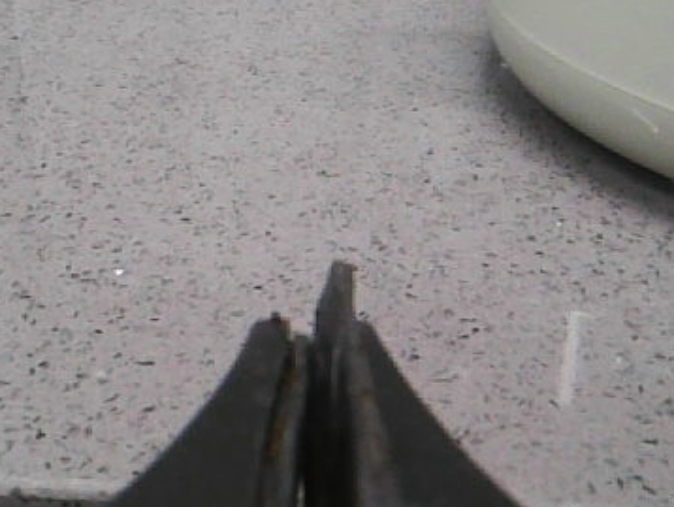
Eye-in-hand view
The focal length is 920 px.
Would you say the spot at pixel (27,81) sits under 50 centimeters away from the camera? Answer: yes
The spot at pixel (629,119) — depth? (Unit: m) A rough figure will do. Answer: Close to 0.28 meters.
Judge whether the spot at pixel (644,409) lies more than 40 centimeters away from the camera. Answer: no
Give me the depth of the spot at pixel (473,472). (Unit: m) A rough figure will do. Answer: 0.08 meters, roughly.
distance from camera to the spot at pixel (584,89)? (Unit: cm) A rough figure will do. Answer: 29 centimeters, roughly.
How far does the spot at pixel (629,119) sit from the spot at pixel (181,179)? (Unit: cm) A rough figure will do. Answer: The distance is about 14 centimeters.
